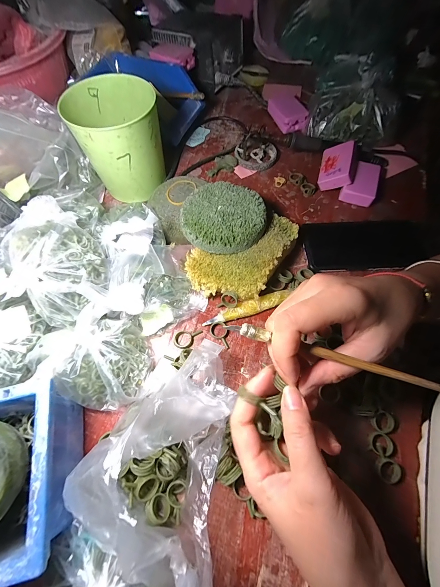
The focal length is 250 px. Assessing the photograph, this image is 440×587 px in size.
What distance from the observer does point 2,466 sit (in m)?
0.187

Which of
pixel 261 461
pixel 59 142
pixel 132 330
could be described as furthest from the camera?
pixel 59 142

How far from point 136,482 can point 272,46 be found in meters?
0.833

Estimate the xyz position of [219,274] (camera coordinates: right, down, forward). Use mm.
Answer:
(-1, -22, 299)

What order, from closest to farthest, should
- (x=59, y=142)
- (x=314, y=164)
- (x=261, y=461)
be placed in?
(x=261, y=461) → (x=59, y=142) → (x=314, y=164)

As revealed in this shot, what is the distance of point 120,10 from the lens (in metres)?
0.520

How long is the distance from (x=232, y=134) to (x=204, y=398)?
0.451 meters

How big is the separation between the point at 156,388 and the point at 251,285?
0.151m

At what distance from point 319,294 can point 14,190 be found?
39.5cm

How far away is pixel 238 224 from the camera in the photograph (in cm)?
29.5

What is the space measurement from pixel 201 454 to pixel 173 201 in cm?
29.7

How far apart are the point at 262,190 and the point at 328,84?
26.5 cm

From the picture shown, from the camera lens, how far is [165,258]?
322 mm

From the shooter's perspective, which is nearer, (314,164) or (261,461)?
(261,461)

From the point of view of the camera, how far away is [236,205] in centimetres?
30.8

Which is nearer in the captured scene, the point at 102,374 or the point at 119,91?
the point at 102,374

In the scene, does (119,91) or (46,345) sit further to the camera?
(119,91)

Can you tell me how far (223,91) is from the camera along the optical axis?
506 millimetres

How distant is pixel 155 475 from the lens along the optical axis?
0.221m

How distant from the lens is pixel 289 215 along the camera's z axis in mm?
381

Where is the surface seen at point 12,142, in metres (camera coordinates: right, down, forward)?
(-0.251, -0.183, 0.306)

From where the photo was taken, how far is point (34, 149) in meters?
0.333

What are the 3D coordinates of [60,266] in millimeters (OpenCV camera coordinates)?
(-162, -27, 256)
